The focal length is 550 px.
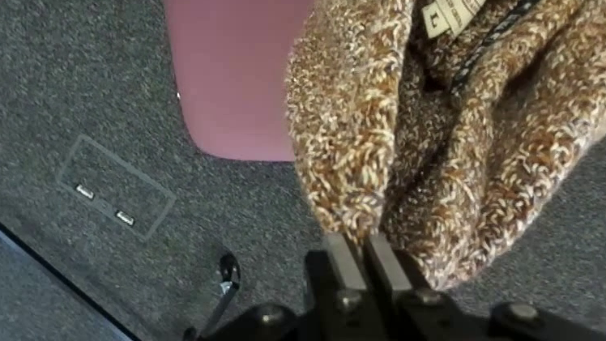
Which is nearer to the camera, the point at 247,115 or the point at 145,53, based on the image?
the point at 247,115

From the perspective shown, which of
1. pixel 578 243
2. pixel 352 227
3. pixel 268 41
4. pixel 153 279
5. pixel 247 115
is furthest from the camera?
pixel 153 279

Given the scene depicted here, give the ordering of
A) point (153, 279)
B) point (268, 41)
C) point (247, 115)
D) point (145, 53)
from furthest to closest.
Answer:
point (153, 279), point (145, 53), point (247, 115), point (268, 41)

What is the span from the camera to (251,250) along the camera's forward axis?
173.8cm

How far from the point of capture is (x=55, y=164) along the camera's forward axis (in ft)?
5.501

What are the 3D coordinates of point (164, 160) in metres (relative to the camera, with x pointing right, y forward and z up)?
(-0.412, 1.621, 0.029)

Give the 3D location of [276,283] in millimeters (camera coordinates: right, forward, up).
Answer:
(-88, 1790, -371)

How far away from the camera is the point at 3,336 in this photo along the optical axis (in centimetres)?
211.3

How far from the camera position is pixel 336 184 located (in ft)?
0.547

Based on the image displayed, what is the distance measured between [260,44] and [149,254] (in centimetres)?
109.1

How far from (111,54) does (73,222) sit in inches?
24.38

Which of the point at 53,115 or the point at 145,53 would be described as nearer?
the point at 145,53

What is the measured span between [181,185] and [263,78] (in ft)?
2.563

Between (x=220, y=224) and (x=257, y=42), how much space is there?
2.885 ft

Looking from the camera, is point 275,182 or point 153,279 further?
point 153,279

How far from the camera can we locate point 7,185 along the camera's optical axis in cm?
173.9

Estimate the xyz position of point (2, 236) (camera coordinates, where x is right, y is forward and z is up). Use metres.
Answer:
(-0.948, 1.657, -0.206)

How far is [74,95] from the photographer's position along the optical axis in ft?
5.111

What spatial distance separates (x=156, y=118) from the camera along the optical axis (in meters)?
1.559

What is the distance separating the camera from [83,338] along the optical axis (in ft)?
6.734

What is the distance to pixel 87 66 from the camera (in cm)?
150.9

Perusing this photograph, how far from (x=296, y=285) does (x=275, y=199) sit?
0.326 meters

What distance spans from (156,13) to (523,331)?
4.715ft
